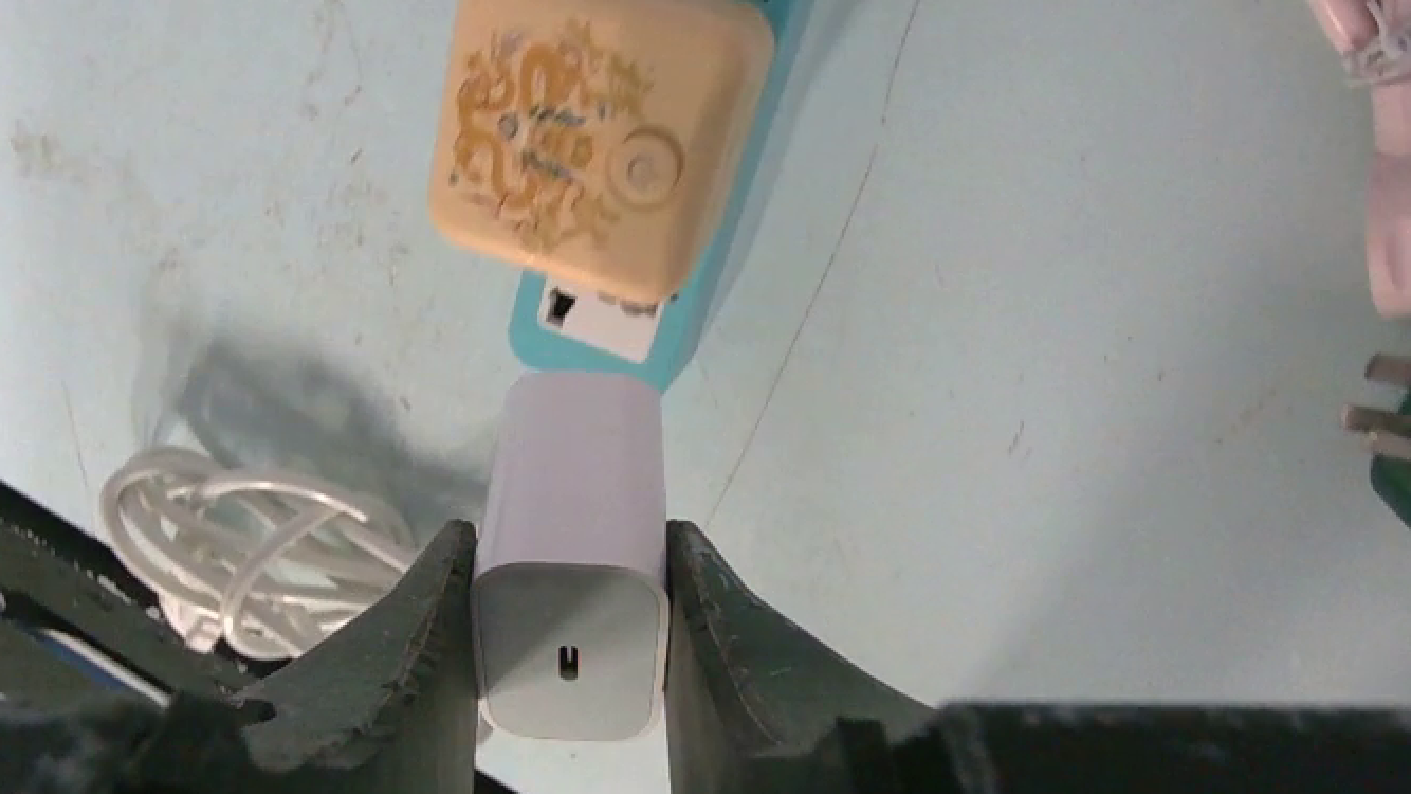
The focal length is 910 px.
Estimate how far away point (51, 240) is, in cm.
35.2
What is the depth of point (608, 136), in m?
0.169
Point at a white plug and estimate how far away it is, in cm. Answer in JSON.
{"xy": [572, 545], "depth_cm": 11.9}
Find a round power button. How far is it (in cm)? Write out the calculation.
Location: (646, 157)
Opposite edges: (645, 128), (645, 206)
Size in pixels = 206 - 128 = 78 px
True size: about 1.4 cm
Distance = focal length * true size / size in pixels = 910 * 1.4 / 78 = 16.3 cm
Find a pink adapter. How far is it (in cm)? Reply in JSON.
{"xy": [1382, 20], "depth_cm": 18.0}
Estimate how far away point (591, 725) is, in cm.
13.8
